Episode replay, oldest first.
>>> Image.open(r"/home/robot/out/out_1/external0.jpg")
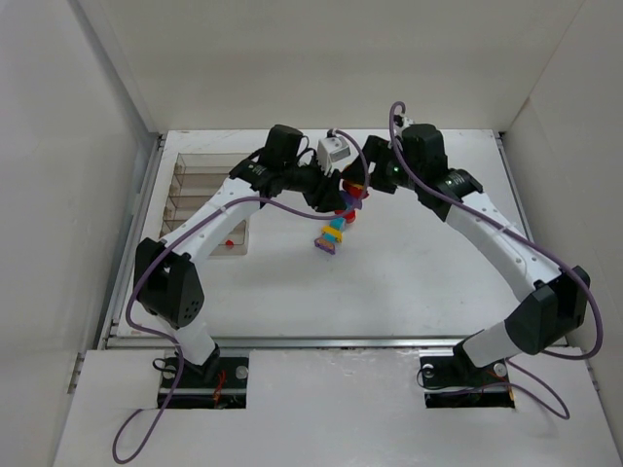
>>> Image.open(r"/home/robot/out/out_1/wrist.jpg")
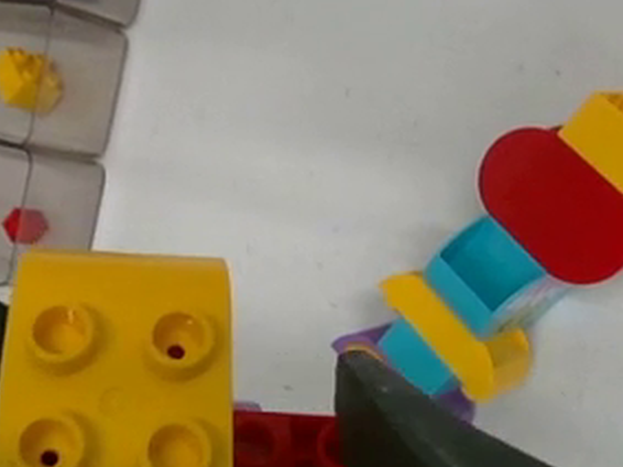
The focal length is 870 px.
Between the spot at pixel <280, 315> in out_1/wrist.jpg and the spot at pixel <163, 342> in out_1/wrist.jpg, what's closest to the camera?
the spot at pixel <163, 342> in out_1/wrist.jpg
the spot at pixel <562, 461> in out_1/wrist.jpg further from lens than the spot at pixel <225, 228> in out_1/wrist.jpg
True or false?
false
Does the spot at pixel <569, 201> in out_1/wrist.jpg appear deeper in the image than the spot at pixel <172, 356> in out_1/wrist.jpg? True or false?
true
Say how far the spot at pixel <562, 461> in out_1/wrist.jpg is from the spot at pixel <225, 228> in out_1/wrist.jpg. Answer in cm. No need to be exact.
20 cm
